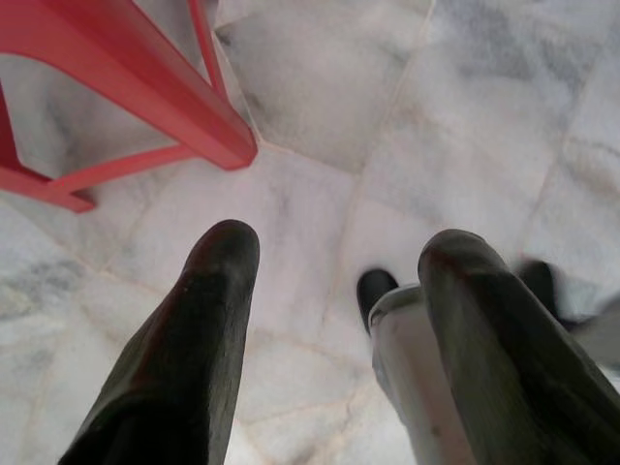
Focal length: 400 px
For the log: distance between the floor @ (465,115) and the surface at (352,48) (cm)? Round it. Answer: around 21 cm
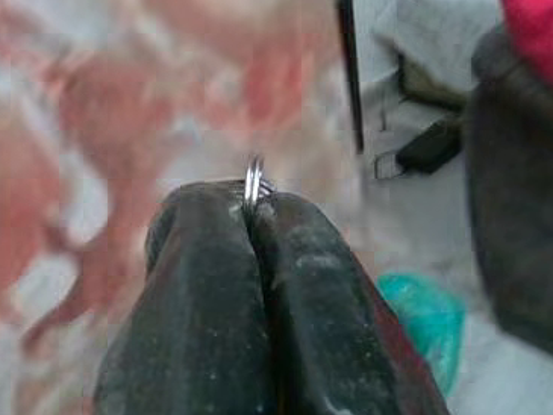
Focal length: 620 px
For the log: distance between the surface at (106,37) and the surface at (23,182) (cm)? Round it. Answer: around 6 cm
